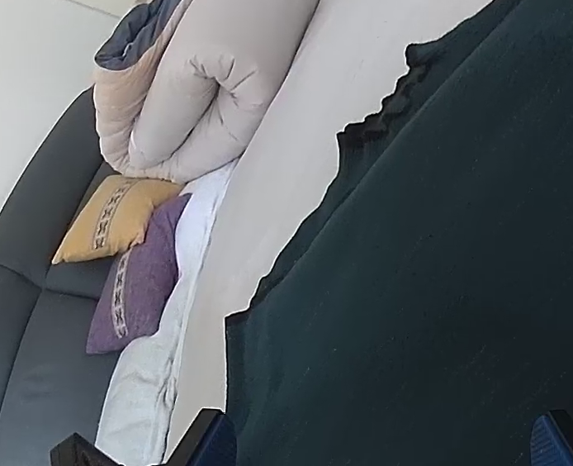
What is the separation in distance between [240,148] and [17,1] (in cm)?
189.9

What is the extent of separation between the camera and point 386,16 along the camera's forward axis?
1.448 ft

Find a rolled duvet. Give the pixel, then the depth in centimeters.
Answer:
(208,75), 107.2 centimeters

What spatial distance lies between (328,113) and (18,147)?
1810mm

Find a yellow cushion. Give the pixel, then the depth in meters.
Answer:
[117,220], 1.398 meters

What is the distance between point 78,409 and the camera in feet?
4.408

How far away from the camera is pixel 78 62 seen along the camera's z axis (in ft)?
7.101

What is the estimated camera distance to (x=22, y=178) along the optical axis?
171.5 cm

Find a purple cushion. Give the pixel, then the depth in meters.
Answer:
(138, 290), 1.239 meters

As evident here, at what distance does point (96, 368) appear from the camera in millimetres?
1409

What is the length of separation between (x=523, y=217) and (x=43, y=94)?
7.502ft

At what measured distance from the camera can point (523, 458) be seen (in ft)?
0.400

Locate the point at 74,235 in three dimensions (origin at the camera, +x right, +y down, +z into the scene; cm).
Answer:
(-66.5, -0.6, 150.0)

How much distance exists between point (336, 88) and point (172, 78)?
710 mm

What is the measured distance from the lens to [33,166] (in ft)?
5.700

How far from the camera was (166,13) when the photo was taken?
118.4 cm

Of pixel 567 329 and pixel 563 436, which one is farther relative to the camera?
pixel 567 329

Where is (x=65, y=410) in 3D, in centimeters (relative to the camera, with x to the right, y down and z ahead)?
(-66.8, 49.0, 133.7)

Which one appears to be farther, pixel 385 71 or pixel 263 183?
pixel 263 183

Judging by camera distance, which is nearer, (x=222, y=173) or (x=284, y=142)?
(x=284, y=142)
